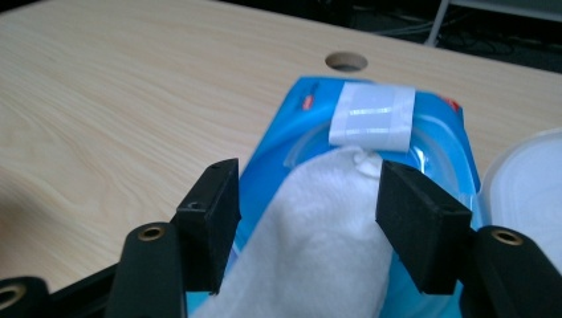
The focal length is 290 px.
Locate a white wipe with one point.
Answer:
(318, 239)

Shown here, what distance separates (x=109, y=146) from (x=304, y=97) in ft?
0.607

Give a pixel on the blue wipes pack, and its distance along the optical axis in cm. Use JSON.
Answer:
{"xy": [312, 126], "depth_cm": 15.6}

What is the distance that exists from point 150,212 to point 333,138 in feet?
0.468

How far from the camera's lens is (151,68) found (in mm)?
344

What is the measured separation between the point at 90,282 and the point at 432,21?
2.446 meters

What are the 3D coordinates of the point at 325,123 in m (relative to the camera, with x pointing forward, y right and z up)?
(0.154, 0.024, 0.019)

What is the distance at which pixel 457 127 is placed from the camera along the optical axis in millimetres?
137

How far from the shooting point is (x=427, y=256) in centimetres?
7.0

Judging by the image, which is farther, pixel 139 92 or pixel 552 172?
pixel 139 92

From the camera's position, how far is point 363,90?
152 millimetres

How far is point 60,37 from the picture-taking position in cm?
41.5

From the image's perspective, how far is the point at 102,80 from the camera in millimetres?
330

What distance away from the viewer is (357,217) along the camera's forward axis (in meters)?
0.099

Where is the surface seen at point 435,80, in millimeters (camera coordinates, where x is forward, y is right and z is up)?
(304, 164, 84)

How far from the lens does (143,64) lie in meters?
0.351

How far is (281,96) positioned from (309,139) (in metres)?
0.154

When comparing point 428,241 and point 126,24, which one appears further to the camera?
point 126,24

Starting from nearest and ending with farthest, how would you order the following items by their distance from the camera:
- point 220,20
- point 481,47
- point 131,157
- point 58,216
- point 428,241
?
1. point 428,241
2. point 58,216
3. point 131,157
4. point 220,20
5. point 481,47
